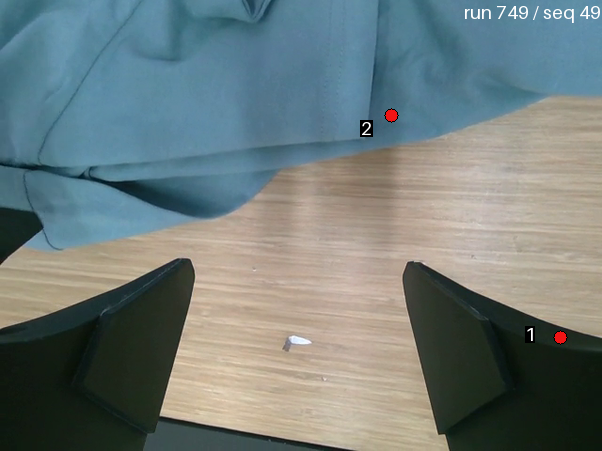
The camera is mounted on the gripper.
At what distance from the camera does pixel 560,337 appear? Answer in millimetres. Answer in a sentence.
From where the picture was taken, pixel 560,337 is about 73 mm away.
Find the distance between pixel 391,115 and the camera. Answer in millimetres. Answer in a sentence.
Along the camera's viewing axis, pixel 391,115 is 206 mm out.
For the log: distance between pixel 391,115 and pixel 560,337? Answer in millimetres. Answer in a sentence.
The distance from pixel 391,115 to pixel 560,337 is 157 mm.
